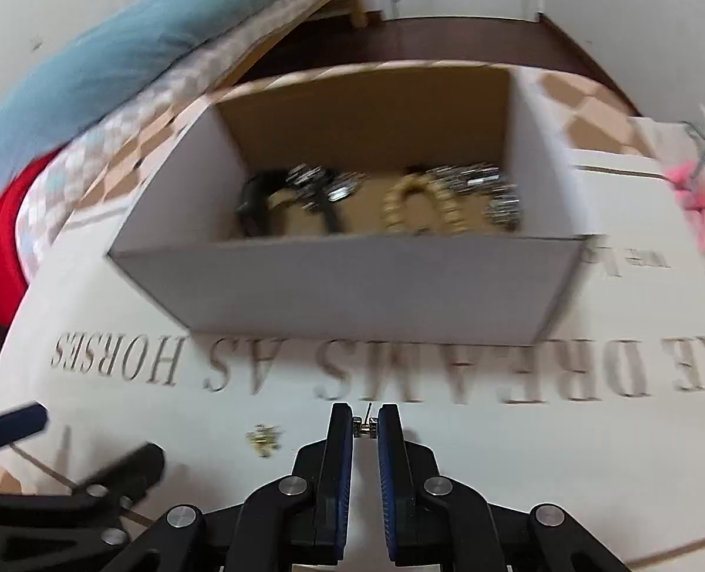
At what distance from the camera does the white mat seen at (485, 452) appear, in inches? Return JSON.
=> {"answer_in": 4.8}
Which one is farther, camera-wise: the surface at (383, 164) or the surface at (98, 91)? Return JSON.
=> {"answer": "surface at (98, 91)"}
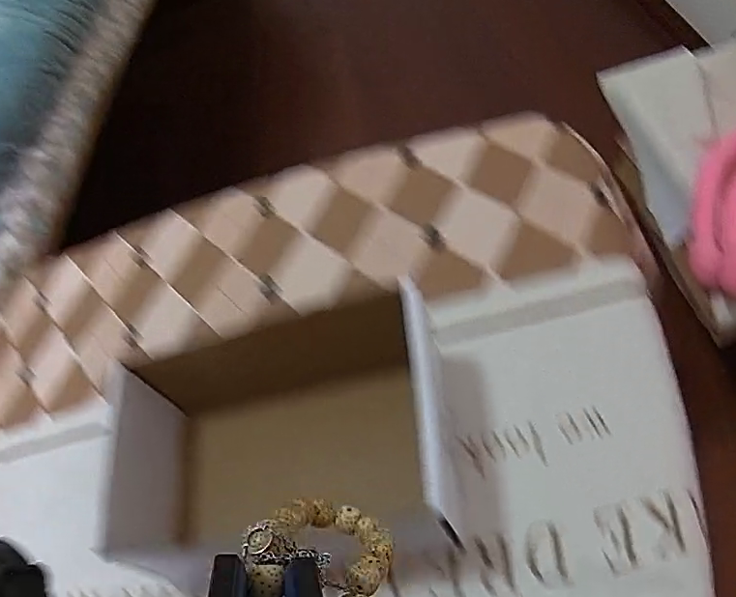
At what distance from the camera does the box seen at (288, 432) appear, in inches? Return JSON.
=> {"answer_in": 13.7}
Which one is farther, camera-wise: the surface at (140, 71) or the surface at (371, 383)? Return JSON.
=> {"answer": "surface at (140, 71)"}
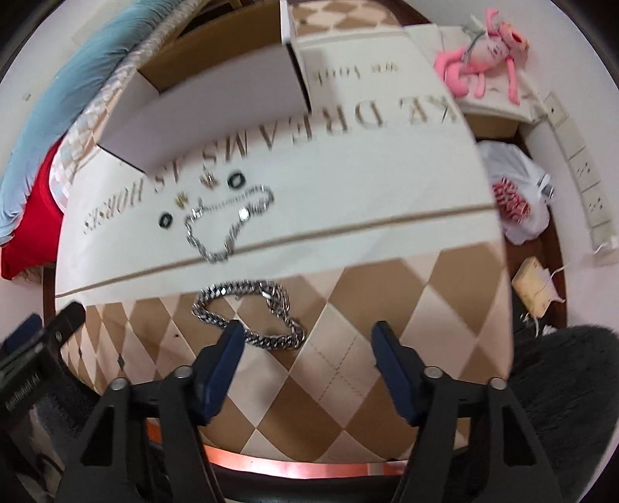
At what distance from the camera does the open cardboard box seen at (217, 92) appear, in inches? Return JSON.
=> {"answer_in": 4.8}
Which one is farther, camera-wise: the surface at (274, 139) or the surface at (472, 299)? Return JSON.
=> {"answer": "surface at (274, 139)"}
